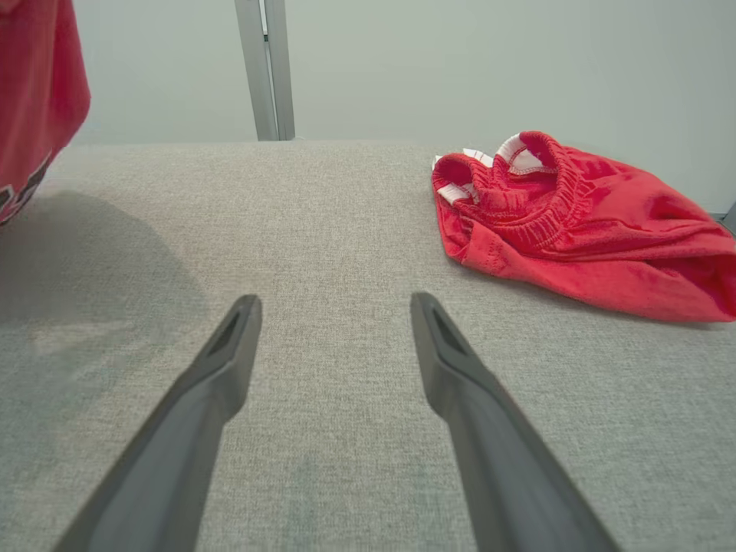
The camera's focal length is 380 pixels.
1. Let me know the depth of the point at (523, 235).
Options: 0.223 meters | 0.378 meters | 1.091 meters | 0.642 meters
0.223 meters
2. Let me know the depth of the point at (660, 39).
Options: 0.595 meters | 0.354 meters
0.595 meters
3. Let me know the depth of the point at (151, 343).
Options: 0.180 meters | 0.103 meters
0.180 meters
4. Let me know the depth of the point at (174, 403).
Options: 0.067 meters | 0.019 meters | 0.029 meters | 0.044 meters
0.067 meters
5. Let me know the depth of the point at (149, 473).
Options: 0.080 meters | 0.038 meters | 0.055 meters
0.055 meters
6. Let me know the depth of the point at (576, 182).
Options: 0.243 meters | 0.116 meters
0.243 meters
